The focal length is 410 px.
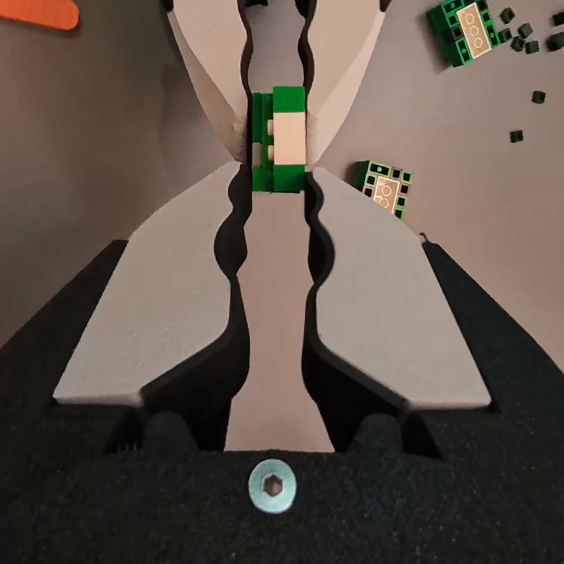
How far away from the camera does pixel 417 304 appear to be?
8.1 centimetres

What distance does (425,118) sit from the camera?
0.263m

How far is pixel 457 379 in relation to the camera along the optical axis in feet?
0.231

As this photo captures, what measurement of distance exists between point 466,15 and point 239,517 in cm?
29.4

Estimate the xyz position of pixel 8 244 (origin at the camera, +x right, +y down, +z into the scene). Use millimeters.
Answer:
(-146, -24, 218)

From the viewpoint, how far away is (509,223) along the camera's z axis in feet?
1.005

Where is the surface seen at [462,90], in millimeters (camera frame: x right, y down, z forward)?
(126, -136, 264)

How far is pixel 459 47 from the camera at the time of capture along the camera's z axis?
24.3 centimetres

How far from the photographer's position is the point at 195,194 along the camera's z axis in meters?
0.106

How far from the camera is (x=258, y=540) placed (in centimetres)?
5.2

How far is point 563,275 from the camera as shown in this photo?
33.5cm

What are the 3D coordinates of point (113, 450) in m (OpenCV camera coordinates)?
(-0.023, 0.022, 0.063)

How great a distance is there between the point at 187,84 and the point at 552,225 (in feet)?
0.955

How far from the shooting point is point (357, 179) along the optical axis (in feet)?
0.854
